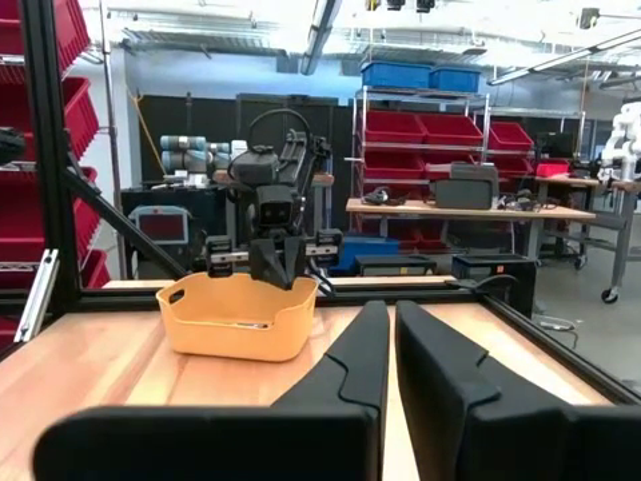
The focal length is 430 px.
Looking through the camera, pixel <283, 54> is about 5.0 m away.
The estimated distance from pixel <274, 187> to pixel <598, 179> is 3.7 m.
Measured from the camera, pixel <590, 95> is 5.0 m away.
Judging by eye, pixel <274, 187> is 0.6 m from the camera.
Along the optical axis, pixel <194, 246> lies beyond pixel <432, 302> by 2.0 m.
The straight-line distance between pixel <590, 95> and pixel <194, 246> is 5.0 m.
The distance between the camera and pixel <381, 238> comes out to 3.2 m.
